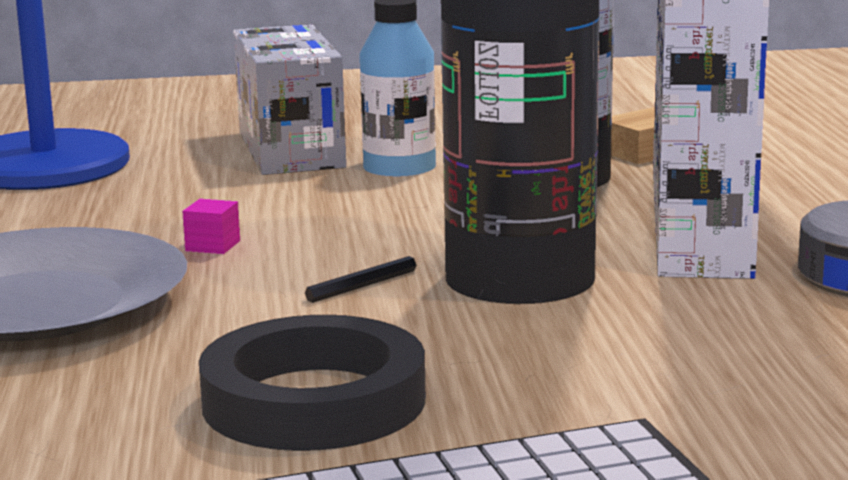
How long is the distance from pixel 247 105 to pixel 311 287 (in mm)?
323

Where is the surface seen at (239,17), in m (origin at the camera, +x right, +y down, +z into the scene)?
(-0.396, -0.478, 3.476)

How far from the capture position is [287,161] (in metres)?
1.163

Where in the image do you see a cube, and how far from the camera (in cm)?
[211,226], 99.6 cm

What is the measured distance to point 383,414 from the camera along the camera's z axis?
2.452 ft

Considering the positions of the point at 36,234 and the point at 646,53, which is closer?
the point at 36,234

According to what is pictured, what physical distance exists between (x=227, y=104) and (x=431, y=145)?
271mm

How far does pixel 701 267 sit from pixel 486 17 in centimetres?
20.2

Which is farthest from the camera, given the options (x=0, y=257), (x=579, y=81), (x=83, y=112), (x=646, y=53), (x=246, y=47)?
(x=646, y=53)

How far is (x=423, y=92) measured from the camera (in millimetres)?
1141

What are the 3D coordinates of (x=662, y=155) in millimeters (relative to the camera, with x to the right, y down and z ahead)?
(136, -48, 922)

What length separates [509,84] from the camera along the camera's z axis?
86.9 centimetres

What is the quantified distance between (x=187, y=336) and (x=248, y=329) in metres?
0.069

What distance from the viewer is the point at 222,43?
3.499m

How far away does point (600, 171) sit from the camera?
1.117 meters

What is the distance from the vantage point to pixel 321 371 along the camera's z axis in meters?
0.825

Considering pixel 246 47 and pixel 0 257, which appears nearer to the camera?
pixel 0 257

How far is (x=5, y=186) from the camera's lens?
113.7 centimetres
